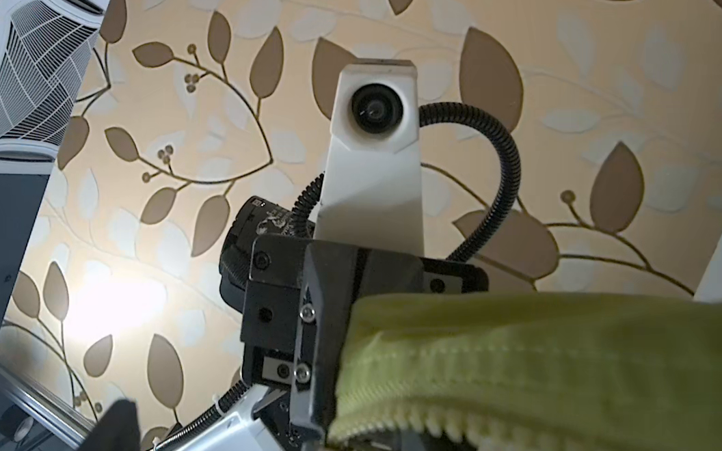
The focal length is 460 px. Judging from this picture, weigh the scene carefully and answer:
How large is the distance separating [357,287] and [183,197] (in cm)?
63.2

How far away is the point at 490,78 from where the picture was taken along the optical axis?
683mm

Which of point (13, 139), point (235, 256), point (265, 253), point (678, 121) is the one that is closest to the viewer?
point (265, 253)

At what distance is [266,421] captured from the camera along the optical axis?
0.341 meters

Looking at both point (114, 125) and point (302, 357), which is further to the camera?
point (114, 125)

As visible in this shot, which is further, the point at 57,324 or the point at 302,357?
the point at 57,324

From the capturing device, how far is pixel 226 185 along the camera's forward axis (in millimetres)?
732

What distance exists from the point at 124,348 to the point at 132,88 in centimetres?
43.3

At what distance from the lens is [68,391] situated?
0.795m

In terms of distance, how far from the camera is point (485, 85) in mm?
684

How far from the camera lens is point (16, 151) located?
1.902m

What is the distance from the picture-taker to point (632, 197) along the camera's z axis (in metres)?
0.680

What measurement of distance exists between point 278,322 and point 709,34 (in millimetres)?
689

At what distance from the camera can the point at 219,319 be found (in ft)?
2.471

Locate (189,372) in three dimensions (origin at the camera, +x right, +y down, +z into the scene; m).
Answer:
(-0.291, 0.229, 0.766)

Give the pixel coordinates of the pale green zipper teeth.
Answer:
[433,421]

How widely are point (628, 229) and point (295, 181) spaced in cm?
44.5

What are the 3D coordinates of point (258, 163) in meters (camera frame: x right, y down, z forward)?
(-0.168, -0.095, 0.725)
